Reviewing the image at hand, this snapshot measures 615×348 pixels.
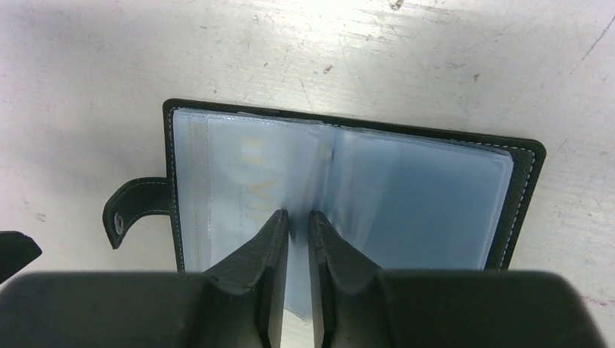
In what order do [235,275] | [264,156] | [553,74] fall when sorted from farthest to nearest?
1. [264,156]
2. [553,74]
3. [235,275]

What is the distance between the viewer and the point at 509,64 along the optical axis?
11.5 centimetres

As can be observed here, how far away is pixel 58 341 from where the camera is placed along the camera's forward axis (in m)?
0.029

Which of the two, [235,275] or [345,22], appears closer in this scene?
[235,275]

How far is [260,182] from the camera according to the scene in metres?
0.151

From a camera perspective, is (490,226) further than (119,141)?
No

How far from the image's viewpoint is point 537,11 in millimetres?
108

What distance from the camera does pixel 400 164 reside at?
0.429ft

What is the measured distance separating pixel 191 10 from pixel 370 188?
0.348ft

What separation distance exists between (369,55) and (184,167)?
10.0 cm

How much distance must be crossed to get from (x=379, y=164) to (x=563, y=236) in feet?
0.253

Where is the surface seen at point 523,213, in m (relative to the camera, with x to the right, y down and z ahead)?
(0.084, 0.016, 0.128)

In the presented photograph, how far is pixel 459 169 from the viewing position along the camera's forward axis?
12.5cm

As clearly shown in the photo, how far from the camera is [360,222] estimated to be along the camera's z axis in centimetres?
14.4

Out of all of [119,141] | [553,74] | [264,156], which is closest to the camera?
[553,74]

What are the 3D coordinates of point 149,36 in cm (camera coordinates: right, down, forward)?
(-7.1, -6.2, 14.7)

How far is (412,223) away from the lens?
137mm

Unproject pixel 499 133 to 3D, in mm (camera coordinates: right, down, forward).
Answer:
(71, -15, 123)

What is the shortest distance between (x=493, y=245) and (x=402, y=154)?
53mm

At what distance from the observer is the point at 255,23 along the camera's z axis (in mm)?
133

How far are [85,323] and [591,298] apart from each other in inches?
6.89

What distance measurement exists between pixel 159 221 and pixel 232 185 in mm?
58
